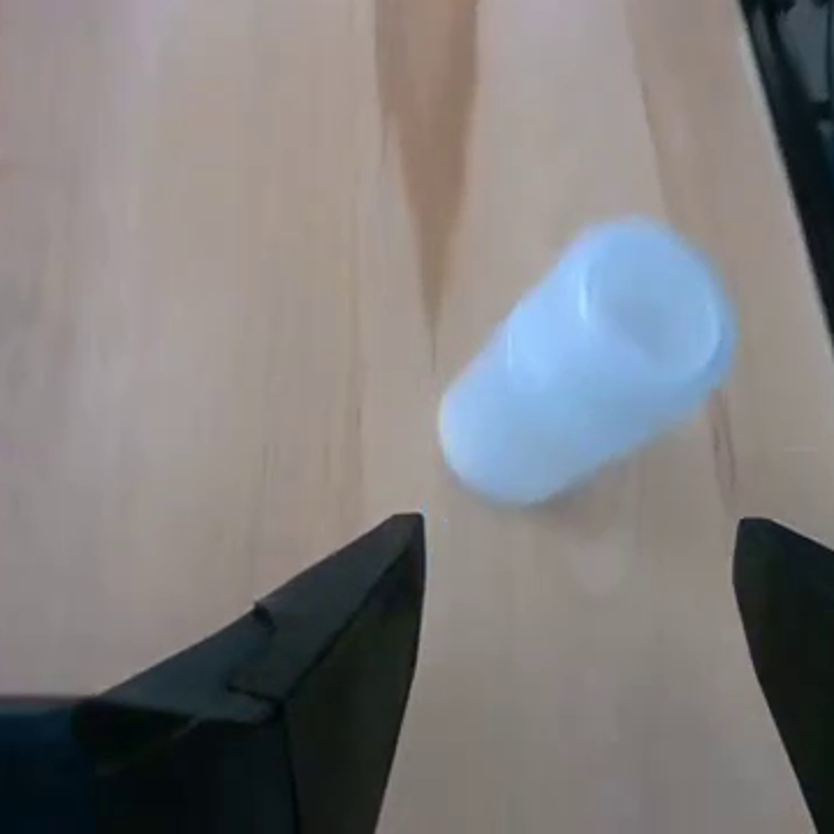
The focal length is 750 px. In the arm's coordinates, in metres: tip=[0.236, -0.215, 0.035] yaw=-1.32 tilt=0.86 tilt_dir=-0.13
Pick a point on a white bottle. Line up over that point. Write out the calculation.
White bottle: at (587, 367)
Spot straight below the gripper: (474, 616)
Error right in the picture ~ -0.003 m
Error up in the picture ~ 0.028 m
Picture right, in the arm's axes = (cos(yaw), sin(yaw)) = (cos(-1.32), sin(-1.32)) = (0.248, -0.969)
Picture up, in the arm's axes = (-sin(yaw), cos(yaw)) = (0.969, 0.248)
Move = error right * picture right + error up * picture up = -0.003 * (0.248, -0.969) + 0.028 * (0.969, 0.248) = (0.026, 0.010) m
Goal = tip + move = (0.236, -0.215) + (0.026, 0.010) = (0.262, -0.205) m
Length of the move = sqrt(0.026**2 + 0.010**2) = 0.028 m
Already lined up (within 0.02 m)? 0.028 >= 0.02, so no
